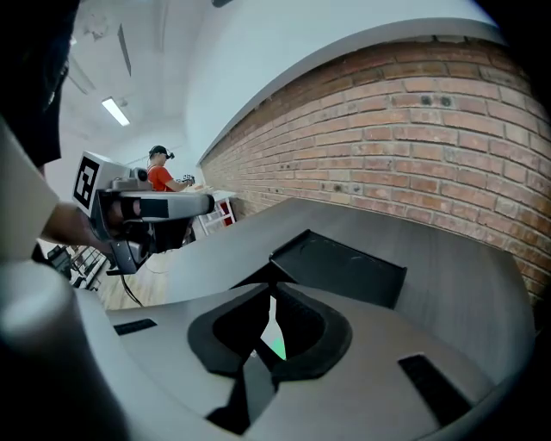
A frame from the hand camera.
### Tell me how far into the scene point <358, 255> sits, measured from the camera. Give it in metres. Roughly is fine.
0.23 m

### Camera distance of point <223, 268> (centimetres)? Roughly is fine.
38 cm

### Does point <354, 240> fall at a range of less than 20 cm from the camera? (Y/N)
N

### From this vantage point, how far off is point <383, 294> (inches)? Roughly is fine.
6 in

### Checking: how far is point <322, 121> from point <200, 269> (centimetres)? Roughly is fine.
80 cm

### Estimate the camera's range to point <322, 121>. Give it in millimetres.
508 mm

